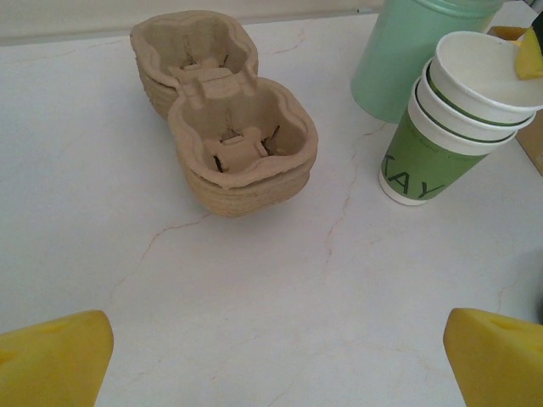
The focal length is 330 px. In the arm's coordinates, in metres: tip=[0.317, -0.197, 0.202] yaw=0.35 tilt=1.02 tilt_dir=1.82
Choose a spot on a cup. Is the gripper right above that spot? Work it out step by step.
Cup: at (427, 157)
Going straight down, the gripper lands at: (242, 381)
Gap right in the picture ≈ 0.143 m
Gap up in the picture ≈ 0.160 m
Picture right, in the arm's axes = (cos(yaw), sin(yaw)) = (cos(0.35), sin(0.35)) = (0.939, 0.343)
Picture up, in the arm's axes = (-sin(yaw), cos(yaw)) = (-0.343, 0.939)
Move = gap right × picture right + gap up × picture up = 0.143 × (0.939, 0.343) + 0.160 × (-0.343, 0.939) = (0.079, 0.199) m
New position = tip + move = (0.317, -0.197) + (0.079, 0.199) = (0.396, 0.002) m
Distance to move = √(0.079² + 0.199²) = 0.214 m
Lined up (within 0.02 m)? 0.214 ≥ 0.02, so no
